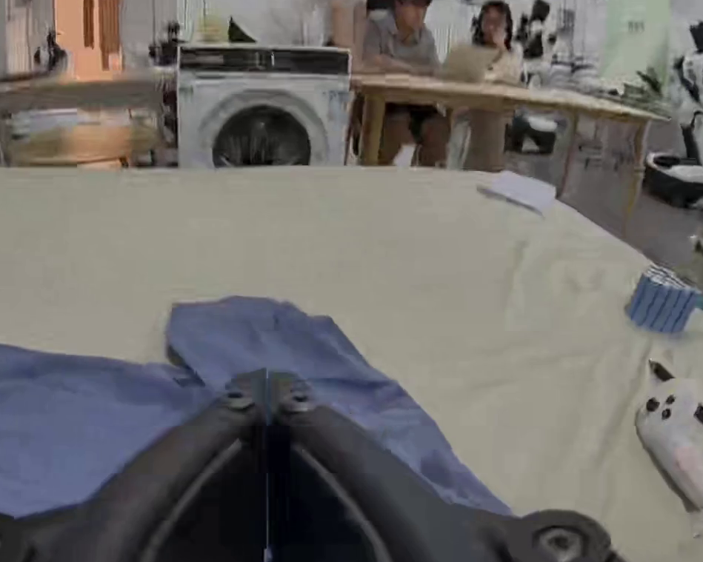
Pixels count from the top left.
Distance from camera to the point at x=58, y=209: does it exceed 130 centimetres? no
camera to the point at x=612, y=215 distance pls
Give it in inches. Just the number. 104.1
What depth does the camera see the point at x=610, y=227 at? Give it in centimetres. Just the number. 245.2
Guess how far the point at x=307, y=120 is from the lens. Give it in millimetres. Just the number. 1347
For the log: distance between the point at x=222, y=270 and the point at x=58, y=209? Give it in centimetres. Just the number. 36.8
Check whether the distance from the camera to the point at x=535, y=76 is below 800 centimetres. yes
